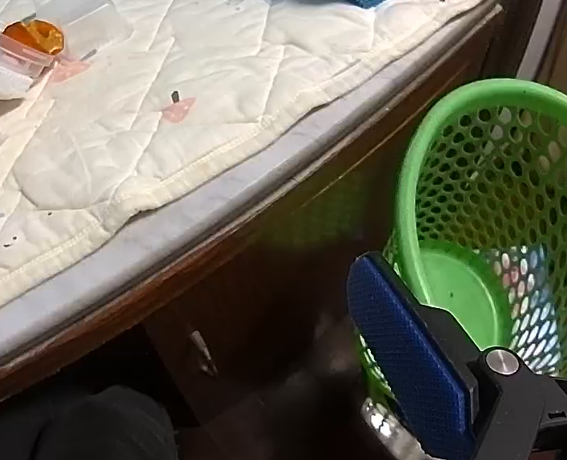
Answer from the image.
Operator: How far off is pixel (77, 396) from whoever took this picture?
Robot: 13.8 in or so.
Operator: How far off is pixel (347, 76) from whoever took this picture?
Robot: 12.0 in or so.
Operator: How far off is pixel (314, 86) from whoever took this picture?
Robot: 11.7 in or so.
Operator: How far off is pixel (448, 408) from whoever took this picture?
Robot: 3.1 in or so.
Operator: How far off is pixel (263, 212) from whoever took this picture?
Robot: 11.8 in or so.
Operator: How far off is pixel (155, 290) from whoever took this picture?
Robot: 10.7 in or so.
